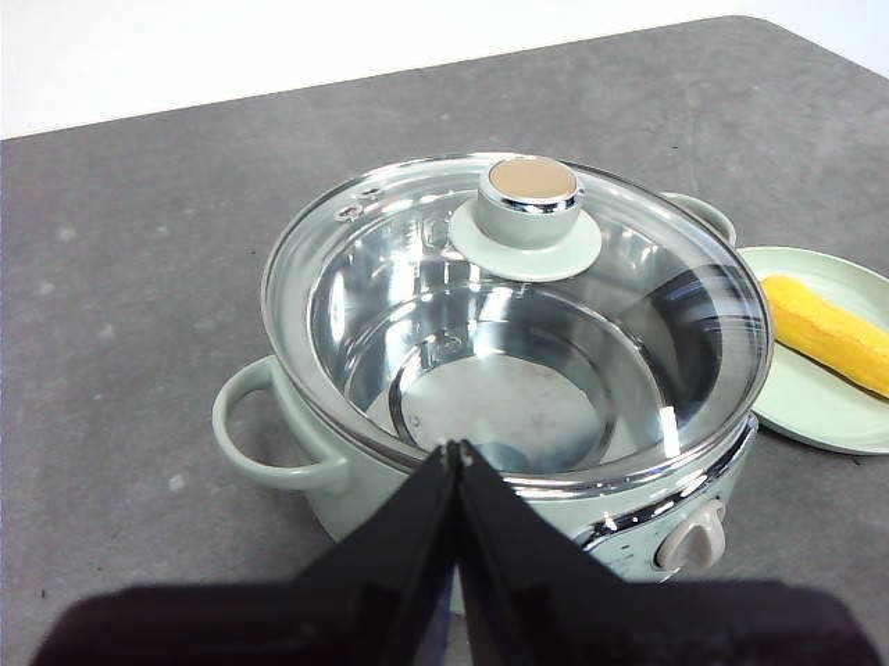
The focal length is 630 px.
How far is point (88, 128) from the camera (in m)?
0.681
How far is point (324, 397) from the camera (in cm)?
26.2
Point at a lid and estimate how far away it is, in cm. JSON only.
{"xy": [593, 380], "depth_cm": 40.1}
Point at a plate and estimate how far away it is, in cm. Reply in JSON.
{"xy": [807, 403], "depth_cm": 43.6}
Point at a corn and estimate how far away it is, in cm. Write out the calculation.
Pixel: (813, 326)
Edge pixels: (814, 358), (842, 309)
Size in pixels = √((842 - 814)² + (358 - 309)²) = 56 px
Physical size ≈ 4.0 cm
Depth = focal length · physical size / size in pixels = 630 · 4.0 / 56 = 45.0 cm
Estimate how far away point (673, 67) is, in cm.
83.8
